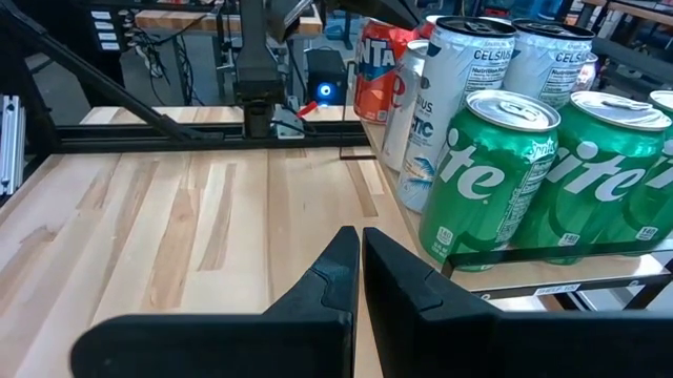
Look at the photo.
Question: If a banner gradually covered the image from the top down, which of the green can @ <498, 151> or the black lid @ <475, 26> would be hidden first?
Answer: the black lid

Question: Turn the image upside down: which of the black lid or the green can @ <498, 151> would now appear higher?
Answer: the green can

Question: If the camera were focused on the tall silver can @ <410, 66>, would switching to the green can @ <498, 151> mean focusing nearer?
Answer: yes

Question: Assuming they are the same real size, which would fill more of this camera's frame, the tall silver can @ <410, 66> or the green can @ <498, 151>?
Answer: the green can

